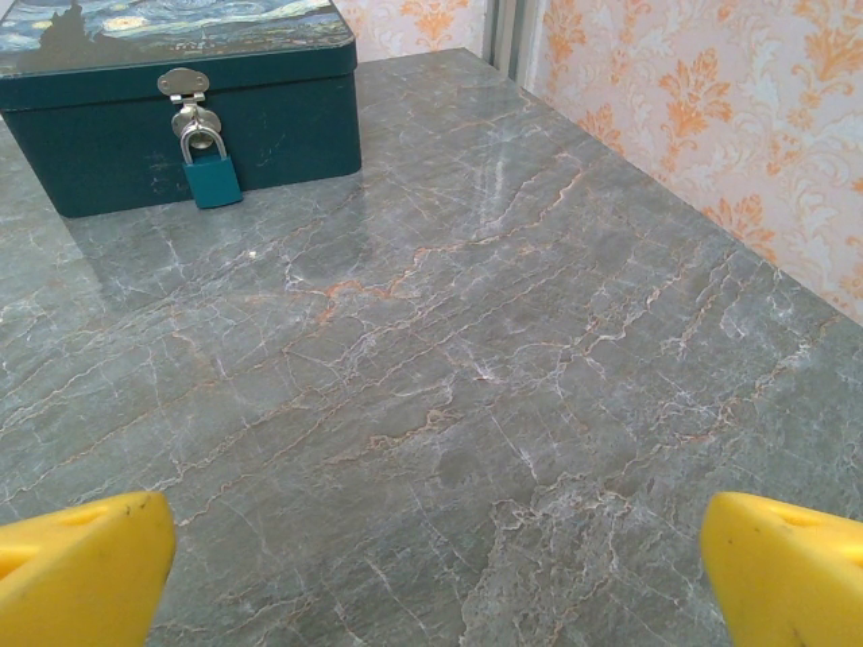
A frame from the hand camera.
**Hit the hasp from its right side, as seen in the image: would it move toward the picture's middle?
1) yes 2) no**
2) no

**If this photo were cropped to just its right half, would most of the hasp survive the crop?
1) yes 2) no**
2) no

